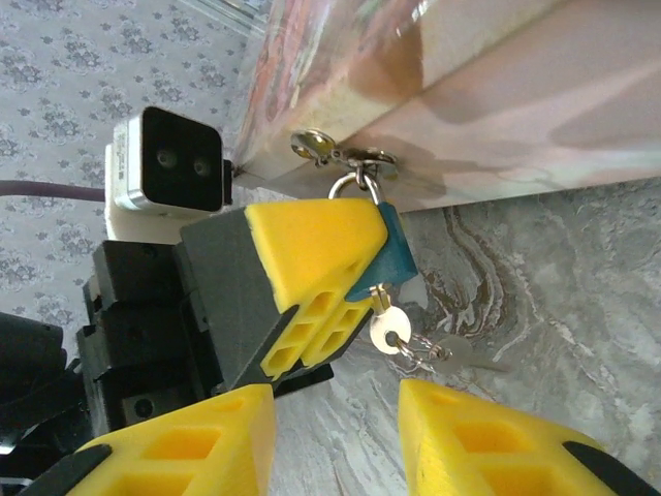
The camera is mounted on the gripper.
- Where along the depth axis is the small metal clasp at column 311, row 146, counting from the camera? A rough figure will do.
- roughly 12 centimetres
- How far into the scene is the padlock at column 387, row 259, counting from the camera? A rough figure will do.
- roughly 12 centimetres
- From this vantage point, how far off is pixel column 303, row 260? A rough figure will do.
- roughly 11 centimetres
- Which of pixel column 527, row 334 and pixel column 388, row 355 is at the greater distance from the camera?
- pixel column 388, row 355
- If I'm looking through this camera, how far away is pixel column 420, row 37? A rough figure will do.
- roughly 7 centimetres
- Using depth, how far is the small metal clasp at column 311, row 146 from pixel column 343, row 147? A rough figure will do.
- roughly 1 centimetre
- So how far is pixel column 388, row 355 from the padlock at column 387, row 259? A rough figure will do.
- roughly 10 centimetres
- Estimate depth: pixel column 343, row 147. A rough figure will do.
- roughly 12 centimetres
